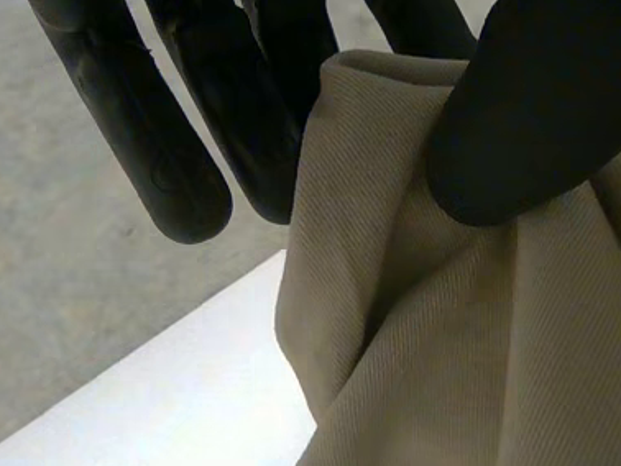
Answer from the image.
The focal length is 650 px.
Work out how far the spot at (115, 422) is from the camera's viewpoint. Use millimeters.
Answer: 516 millimeters
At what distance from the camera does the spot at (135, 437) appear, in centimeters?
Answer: 47 centimeters
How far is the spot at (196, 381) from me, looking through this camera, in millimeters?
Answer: 501 millimeters
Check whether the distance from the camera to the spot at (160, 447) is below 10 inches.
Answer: No
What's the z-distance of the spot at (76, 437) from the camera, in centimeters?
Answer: 54 centimeters
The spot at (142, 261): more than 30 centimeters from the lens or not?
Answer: Yes
